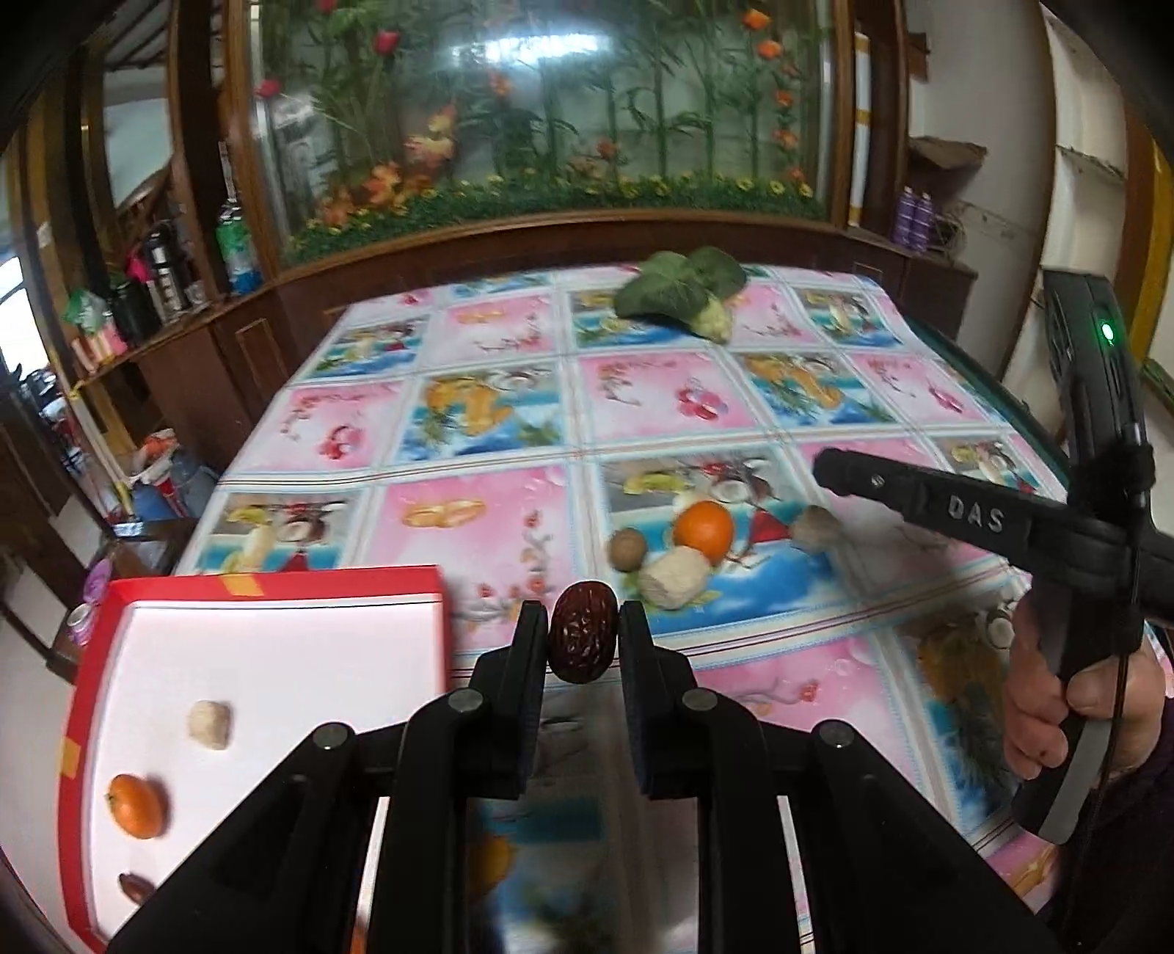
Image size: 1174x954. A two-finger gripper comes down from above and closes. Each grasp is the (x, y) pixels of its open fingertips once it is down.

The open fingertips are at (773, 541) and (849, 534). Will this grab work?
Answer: Yes

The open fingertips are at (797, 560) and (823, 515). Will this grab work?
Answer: Yes

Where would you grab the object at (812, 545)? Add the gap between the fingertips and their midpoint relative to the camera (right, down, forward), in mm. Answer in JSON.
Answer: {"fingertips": [[778, 544], [840, 525]], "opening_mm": 49, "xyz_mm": [133, 22, 239]}

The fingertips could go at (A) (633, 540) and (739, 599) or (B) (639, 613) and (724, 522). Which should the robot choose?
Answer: B

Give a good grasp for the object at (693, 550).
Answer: [[654, 523], [696, 623]]

